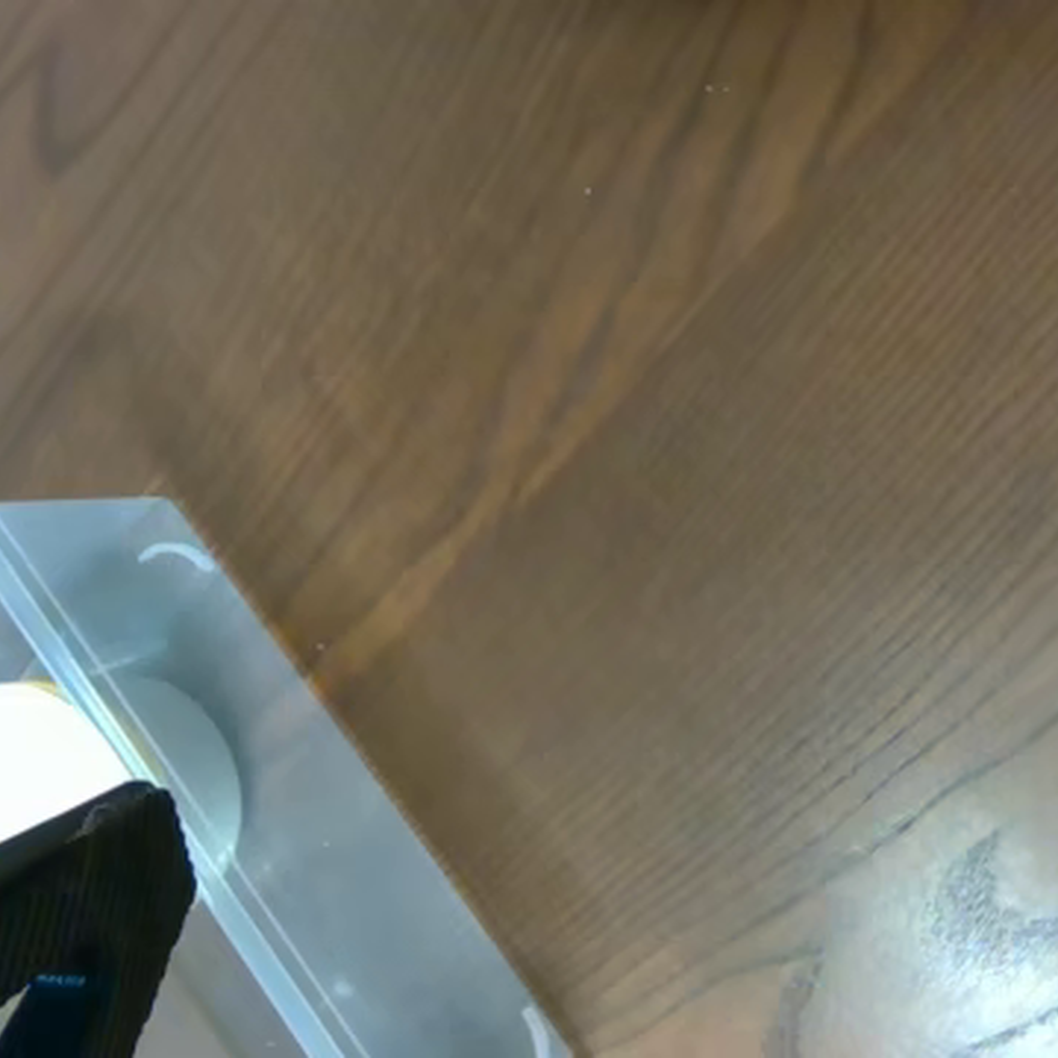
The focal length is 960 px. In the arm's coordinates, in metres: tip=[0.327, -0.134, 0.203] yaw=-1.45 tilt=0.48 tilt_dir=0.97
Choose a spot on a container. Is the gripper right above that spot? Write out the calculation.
Container: at (119, 568)
Spot straight below the gripper: (885, 562)
Offset right in the picture ≈ -0.314 m
Offset up in the picture ≈ -0.021 m
Picture right, in the arm's axes = (cos(yaw), sin(yaw)) = (cos(-1.45), sin(-1.45)) = (0.121, -0.993)
Picture up, in the arm's axes = (-sin(yaw), cos(yaw)) = (0.993, 0.121)
Move = offset right × picture right + offset up × picture up = -0.314 × (0.121, -0.993) + (-0.021) × (0.993, 0.121) = (-0.059, 0.309) m
Goal = tip + move = (0.327, -0.134) + (-0.059, 0.309) = (0.268, 0.175) m
Distance to move = √((-0.059)² + 0.309²) = 0.315 m
Lined up (within 0.02 m)? 0.315 ≥ 0.02, so no
